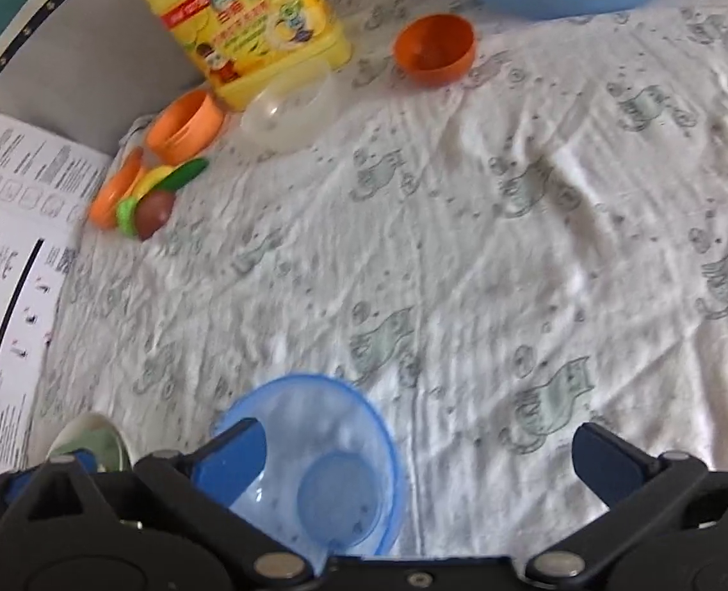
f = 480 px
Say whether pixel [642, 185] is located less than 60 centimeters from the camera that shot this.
yes
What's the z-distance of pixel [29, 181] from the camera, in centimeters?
60.1 centimeters
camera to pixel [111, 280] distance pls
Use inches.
17.7 inches
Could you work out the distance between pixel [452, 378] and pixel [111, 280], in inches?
15.2 inches
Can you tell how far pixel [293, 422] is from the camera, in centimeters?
25.7 centimeters
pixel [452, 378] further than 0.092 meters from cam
yes
